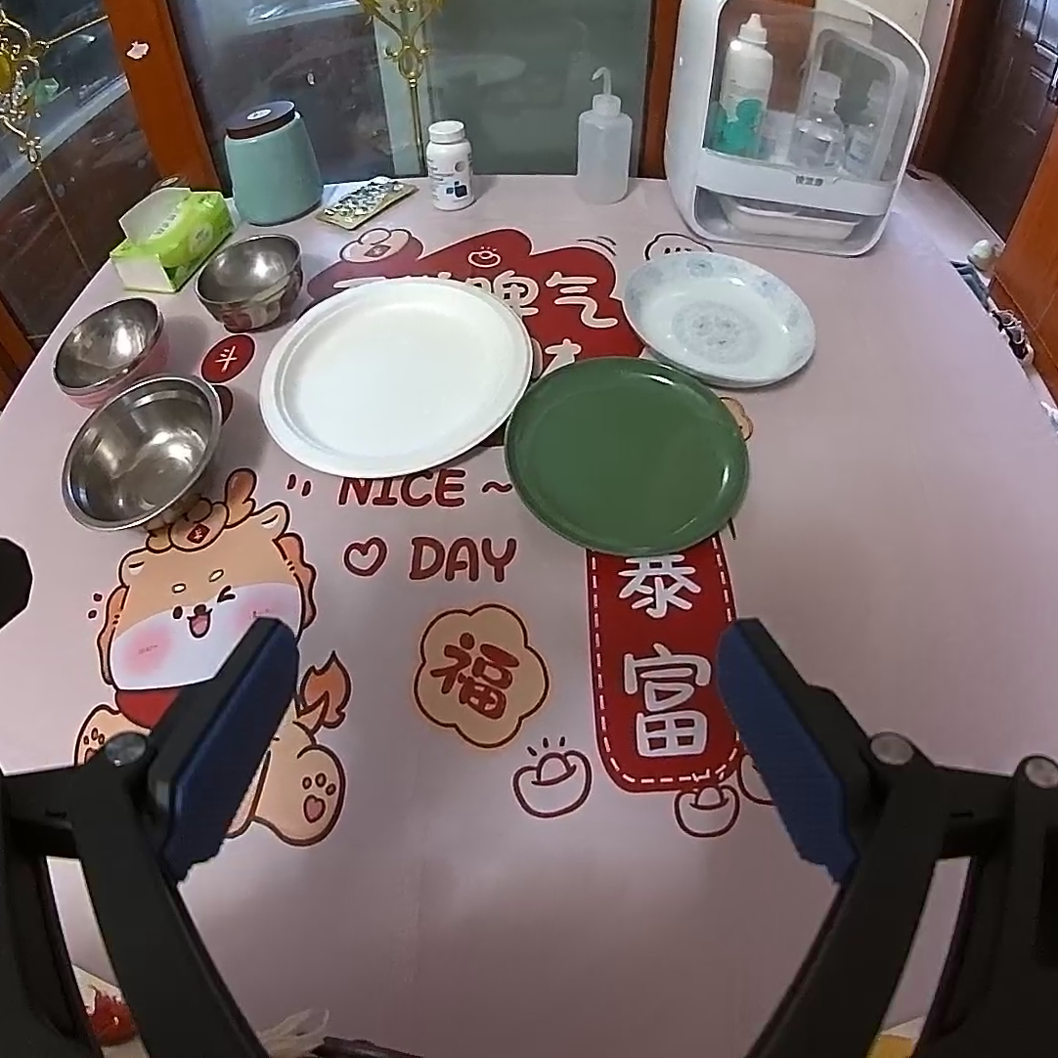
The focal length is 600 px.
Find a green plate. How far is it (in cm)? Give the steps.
Location: (621, 451)
Opposite edges: (506, 457), (746, 457)
Span in the image = 746 - 506 = 240 px
Actual span ~ 17.6 cm
Distance = focal length * actual span / span in the image = 600 * 17.6 / 240 = 44.0 cm
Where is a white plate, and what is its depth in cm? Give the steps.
Location: (393, 375)
Opposite edges: (260, 399), (531, 354)
Span in the image = sqrt((531 - 260)**2 + (399 - 354)**2) = 275 px
Actual span ~ 22.7 cm
Distance = focal length * actual span / span in the image = 600 * 22.7 / 275 = 49.5 cm
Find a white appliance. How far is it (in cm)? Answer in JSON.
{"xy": [811, 177], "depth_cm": 50.1}
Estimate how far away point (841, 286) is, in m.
0.561
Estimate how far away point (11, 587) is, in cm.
10.4
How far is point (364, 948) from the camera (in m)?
0.247
